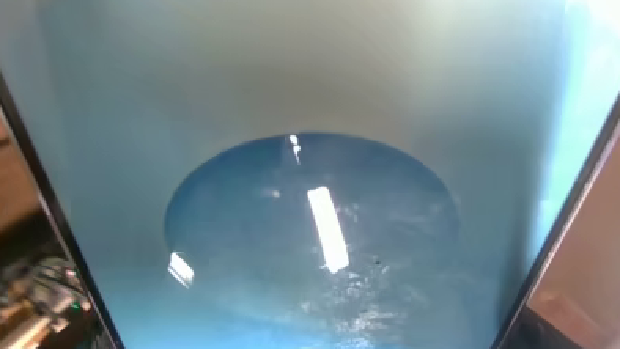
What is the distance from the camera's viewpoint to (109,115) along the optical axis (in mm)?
60

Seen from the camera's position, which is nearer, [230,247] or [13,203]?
[230,247]

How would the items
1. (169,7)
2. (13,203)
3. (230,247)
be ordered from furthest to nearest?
1. (13,203)
2. (230,247)
3. (169,7)

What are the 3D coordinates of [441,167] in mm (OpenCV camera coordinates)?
(16, -1, 64)

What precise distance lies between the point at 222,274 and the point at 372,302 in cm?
2.3

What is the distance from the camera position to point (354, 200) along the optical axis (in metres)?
0.067

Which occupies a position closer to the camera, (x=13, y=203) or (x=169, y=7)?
(x=169, y=7)

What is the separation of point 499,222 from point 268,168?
0.032 meters

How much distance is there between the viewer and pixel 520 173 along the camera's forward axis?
0.065 meters

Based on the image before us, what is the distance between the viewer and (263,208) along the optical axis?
2.70 inches

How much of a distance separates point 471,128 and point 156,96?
0.122 feet

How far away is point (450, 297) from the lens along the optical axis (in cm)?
7.8

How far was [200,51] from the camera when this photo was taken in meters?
0.055

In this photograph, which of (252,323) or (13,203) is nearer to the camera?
(252,323)

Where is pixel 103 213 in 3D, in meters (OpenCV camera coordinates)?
(-0.028, 0.005, 0.069)

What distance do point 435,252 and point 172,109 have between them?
4.1cm

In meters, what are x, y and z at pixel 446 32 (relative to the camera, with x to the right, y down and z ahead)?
(0.014, -0.015, 0.053)

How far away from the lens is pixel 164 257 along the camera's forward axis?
0.240 ft

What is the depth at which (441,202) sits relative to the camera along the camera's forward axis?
0.067 meters

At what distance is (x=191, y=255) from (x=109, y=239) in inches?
0.45

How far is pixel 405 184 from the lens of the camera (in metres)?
0.066

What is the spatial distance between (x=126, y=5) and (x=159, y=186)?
24 millimetres

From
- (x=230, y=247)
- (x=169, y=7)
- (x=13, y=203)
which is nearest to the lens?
(x=169, y=7)
